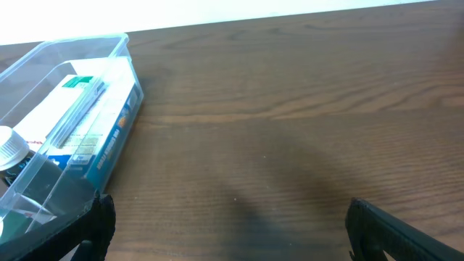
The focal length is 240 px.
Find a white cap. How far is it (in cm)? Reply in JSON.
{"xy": [13, 144], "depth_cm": 17.2}
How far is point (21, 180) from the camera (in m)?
0.168
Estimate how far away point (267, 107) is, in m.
0.334
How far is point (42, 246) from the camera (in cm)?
6.2
